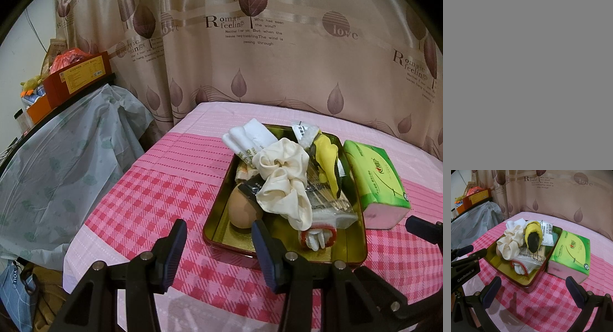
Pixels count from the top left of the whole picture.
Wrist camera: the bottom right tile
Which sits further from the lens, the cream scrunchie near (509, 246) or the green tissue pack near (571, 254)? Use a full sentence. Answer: Seen from the camera, of the green tissue pack near (571, 254) and the cream scrunchie near (509, 246) the further one is the cream scrunchie.
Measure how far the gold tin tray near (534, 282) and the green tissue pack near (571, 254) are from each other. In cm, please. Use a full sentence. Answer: Measured in 3D, the distance from the gold tin tray near (534, 282) to the green tissue pack near (571, 254) is 9.8 centimetres.
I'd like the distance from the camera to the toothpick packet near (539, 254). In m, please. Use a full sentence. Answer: The distance from the camera to the toothpick packet near (539, 254) is 0.187 metres.
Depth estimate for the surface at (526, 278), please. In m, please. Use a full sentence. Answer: Relative to the camera, the surface at (526, 278) sits at a depth of 0.188 metres.
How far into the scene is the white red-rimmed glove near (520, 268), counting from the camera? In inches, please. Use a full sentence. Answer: The white red-rimmed glove near (520, 268) sits 7.1 inches from the camera.
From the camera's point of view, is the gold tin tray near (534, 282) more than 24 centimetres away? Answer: No
